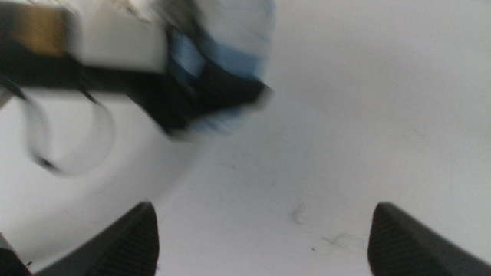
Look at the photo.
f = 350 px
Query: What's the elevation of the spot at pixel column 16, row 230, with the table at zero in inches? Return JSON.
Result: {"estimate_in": 0.0}
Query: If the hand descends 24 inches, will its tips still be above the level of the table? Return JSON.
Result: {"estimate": false}
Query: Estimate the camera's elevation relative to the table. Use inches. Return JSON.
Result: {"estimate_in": 15.0}
